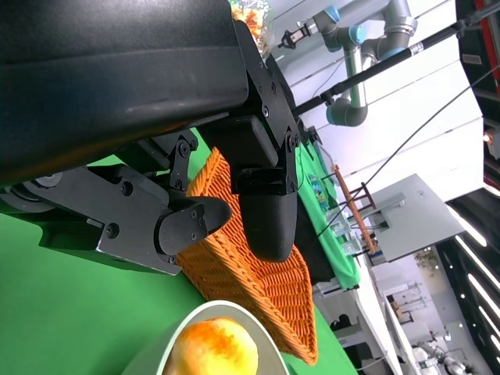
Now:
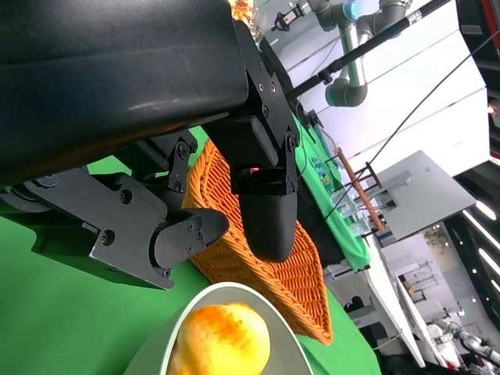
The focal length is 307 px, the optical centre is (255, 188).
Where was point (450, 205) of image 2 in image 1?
[441, 230]
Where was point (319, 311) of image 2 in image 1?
[305, 330]
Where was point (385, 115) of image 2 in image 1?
[383, 136]
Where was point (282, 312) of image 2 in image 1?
[269, 329]
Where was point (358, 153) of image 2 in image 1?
[355, 172]
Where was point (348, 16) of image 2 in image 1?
[354, 40]
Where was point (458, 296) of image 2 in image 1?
[445, 320]
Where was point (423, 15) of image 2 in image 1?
[424, 47]
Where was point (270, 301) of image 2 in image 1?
[259, 320]
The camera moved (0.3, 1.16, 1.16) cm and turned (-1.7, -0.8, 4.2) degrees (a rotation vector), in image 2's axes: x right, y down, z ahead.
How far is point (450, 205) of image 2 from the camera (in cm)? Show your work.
In image 1: (441, 230)
Lens distortion: small
Without the rotation = (441, 230) rotated by (1.7, 0.8, -4.2) degrees = (449, 207)
Disparity in y = 207 - 205 = 2 px, too small to triangulate
Depth ≈ 129.4 cm
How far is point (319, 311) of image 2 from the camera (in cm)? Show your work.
In image 1: (305, 330)
Lens distortion: small
Without the rotation = (305, 330) rotated by (1.7, 0.8, -4.2) degrees = (319, 315)
Disparity in y = 315 - 311 = 4 px, too small to triangulate
Depth ≈ 44.7 cm
